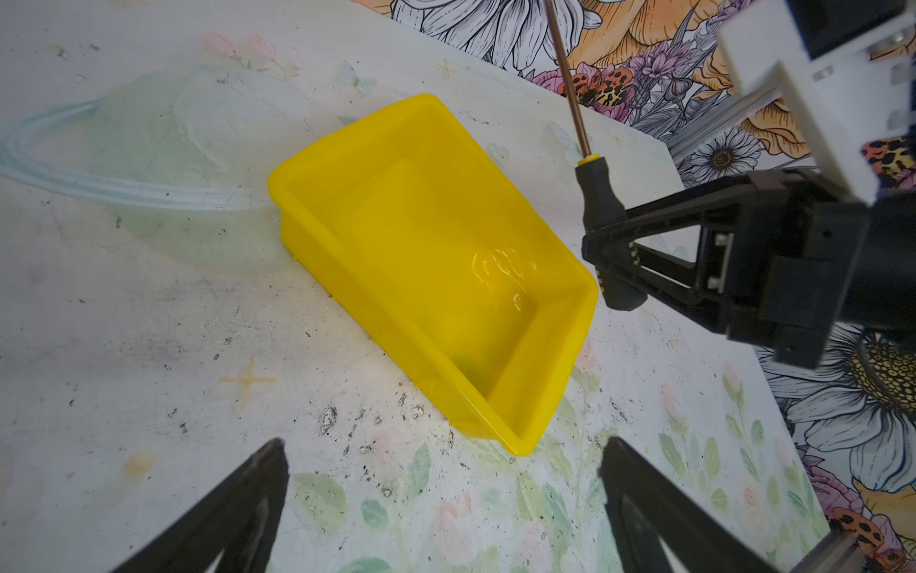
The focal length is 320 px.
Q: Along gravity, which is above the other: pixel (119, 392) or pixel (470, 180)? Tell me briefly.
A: Of pixel (119, 392) and pixel (470, 180), pixel (470, 180) is higher.
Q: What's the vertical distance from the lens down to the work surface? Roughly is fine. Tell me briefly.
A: The lens's height over the work surface is 10in.
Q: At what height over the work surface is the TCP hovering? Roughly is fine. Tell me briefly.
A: The tool tip's height over the work surface is 7in.
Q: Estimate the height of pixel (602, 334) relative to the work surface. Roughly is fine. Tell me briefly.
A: Pixel (602, 334) is 0in above the work surface.
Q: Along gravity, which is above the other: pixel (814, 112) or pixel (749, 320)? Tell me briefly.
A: The one that's higher is pixel (814, 112).
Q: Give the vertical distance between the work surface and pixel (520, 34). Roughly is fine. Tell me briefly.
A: Measured up from the work surface, pixel (520, 34) is at 2in.
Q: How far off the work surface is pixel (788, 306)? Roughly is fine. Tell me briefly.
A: Pixel (788, 306) is 9in above the work surface.
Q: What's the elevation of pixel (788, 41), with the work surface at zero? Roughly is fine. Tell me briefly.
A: Measured up from the work surface, pixel (788, 41) is at 10in.
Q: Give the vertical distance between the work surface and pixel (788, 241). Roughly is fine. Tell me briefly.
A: Pixel (788, 241) is 9in above the work surface.
